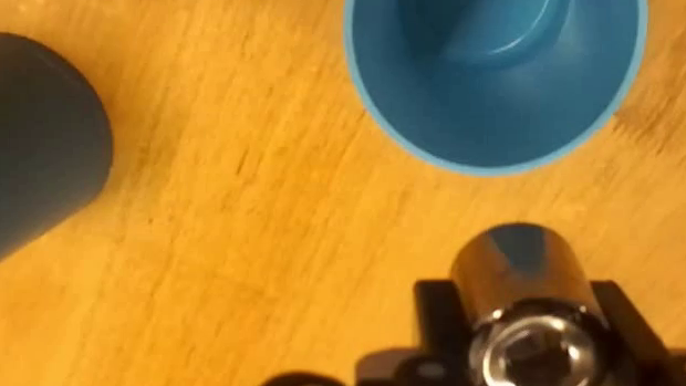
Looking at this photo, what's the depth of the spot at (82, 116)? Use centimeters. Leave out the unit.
30.8

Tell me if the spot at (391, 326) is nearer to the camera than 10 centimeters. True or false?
False

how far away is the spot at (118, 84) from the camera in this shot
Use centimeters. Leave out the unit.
31.7

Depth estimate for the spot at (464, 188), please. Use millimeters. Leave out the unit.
317

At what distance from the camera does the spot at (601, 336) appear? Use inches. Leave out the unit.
5.8

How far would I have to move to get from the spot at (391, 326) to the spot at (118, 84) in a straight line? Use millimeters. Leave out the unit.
147

